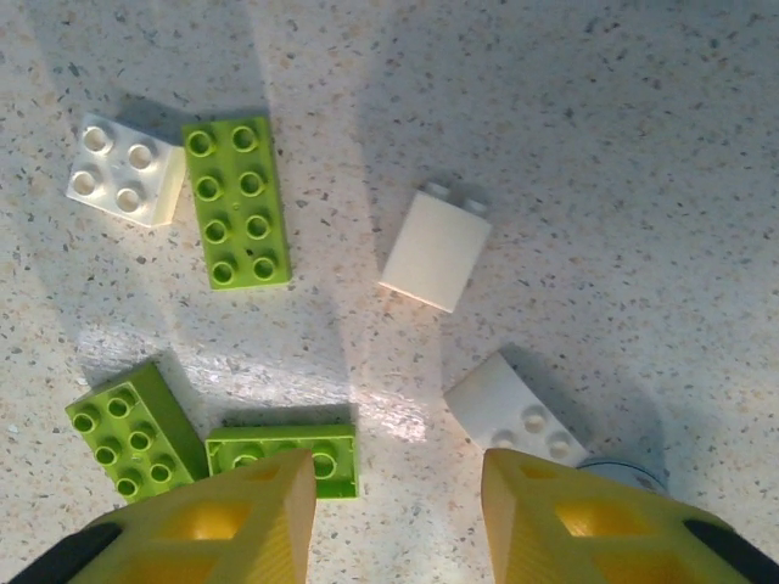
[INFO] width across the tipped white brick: 1.2 inches
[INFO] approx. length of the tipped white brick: 1.8 inches
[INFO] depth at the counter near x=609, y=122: 7.3 inches
